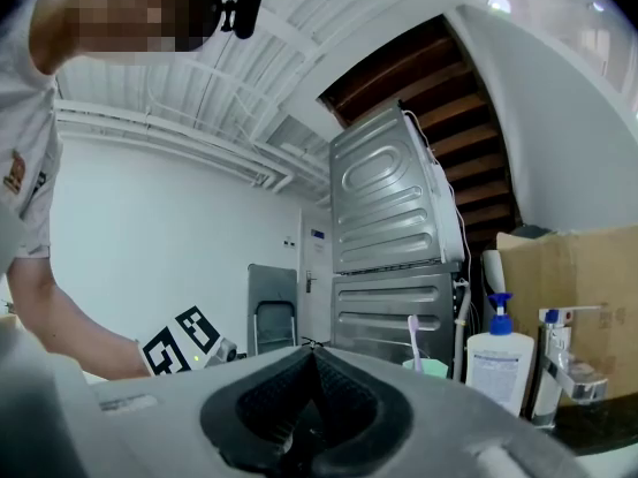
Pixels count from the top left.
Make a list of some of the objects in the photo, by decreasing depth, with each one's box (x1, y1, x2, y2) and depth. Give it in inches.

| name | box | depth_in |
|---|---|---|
| metal appliance | [329, 101, 464, 365] | 23.8 |
| pink toothbrush | [408, 314, 423, 373] | 11.7 |
| green cup | [402, 358, 448, 379] | 8.5 |

